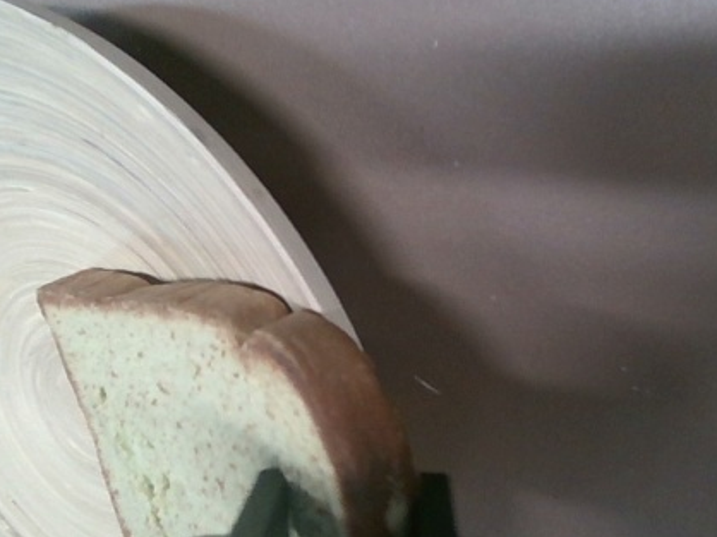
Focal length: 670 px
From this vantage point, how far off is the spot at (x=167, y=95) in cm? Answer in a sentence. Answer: The spot at (x=167, y=95) sits 16.4 cm from the camera.
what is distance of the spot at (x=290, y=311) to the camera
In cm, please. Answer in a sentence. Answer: Measured from the camera, the spot at (x=290, y=311) is 16.7 cm away.
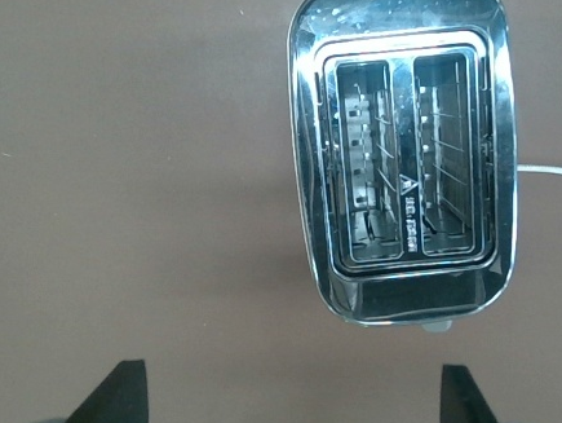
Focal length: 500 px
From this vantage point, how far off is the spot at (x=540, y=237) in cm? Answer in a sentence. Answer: The spot at (x=540, y=237) sits 52.5 cm from the camera.
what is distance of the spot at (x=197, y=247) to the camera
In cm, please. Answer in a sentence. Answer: Measured from the camera, the spot at (x=197, y=247) is 56.2 cm away.
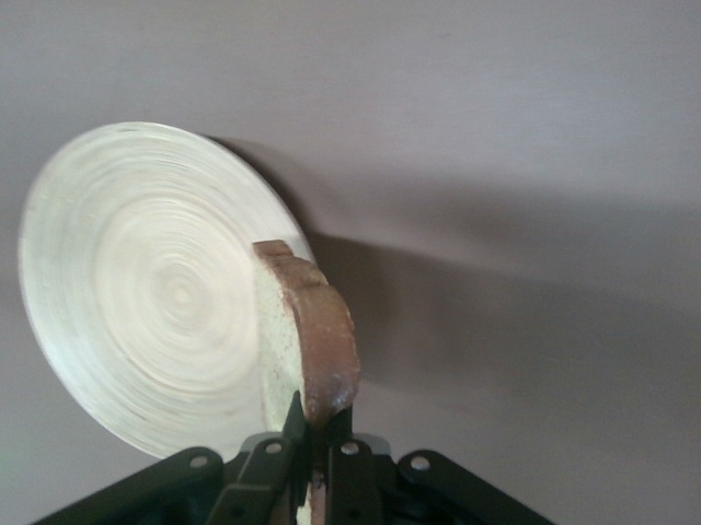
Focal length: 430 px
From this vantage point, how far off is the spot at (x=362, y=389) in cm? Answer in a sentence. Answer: The spot at (x=362, y=389) sits 35.7 cm from the camera.
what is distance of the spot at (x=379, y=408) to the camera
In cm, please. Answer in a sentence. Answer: Measured from the camera, the spot at (x=379, y=408) is 35.6 cm away.
